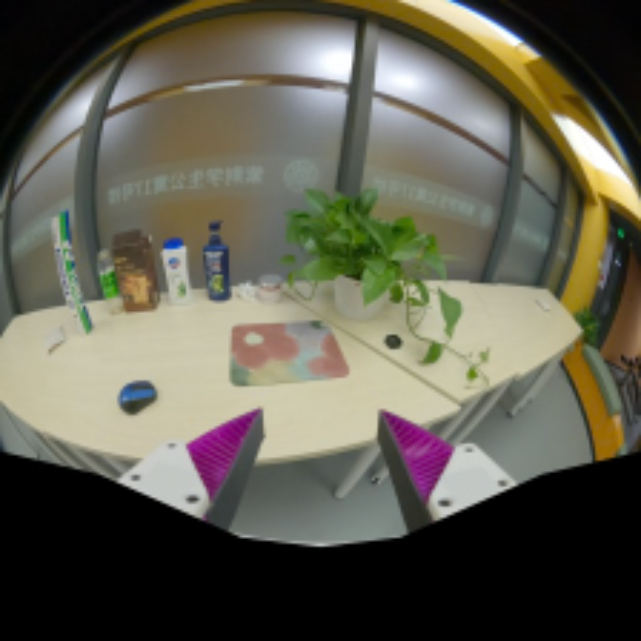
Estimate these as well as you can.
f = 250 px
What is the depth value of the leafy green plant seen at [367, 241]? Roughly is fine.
approx. 23 inches
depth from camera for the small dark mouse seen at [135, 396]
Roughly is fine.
approx. 14 inches
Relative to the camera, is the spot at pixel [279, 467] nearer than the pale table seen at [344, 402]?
no
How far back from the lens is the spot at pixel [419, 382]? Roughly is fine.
approx. 21 inches
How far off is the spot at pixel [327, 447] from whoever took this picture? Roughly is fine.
approx. 15 inches
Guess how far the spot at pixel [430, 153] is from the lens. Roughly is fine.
approx. 31 inches
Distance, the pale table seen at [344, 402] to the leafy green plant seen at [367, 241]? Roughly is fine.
approx. 15 inches
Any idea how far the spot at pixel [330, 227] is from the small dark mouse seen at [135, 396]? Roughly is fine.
approx. 22 inches
